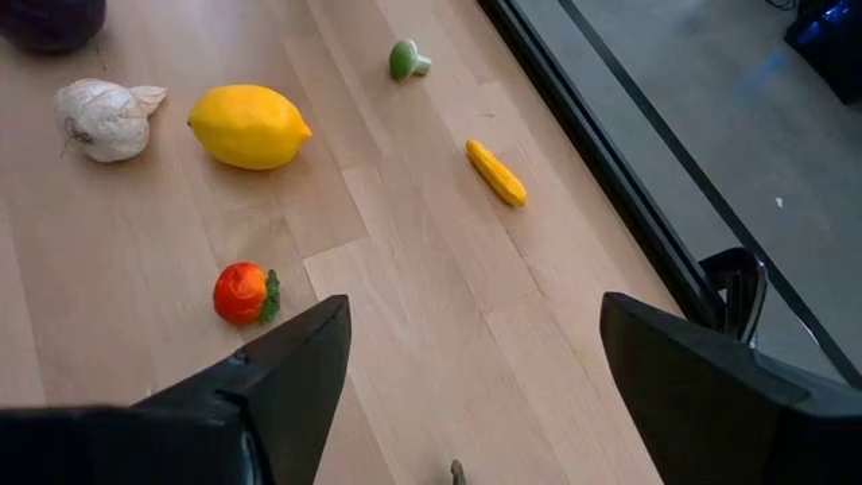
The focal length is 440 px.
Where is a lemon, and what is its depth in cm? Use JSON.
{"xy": [249, 128], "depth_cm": 25.9}
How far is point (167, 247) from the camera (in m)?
0.262
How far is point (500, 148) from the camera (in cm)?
35.1
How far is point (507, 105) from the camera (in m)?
0.372
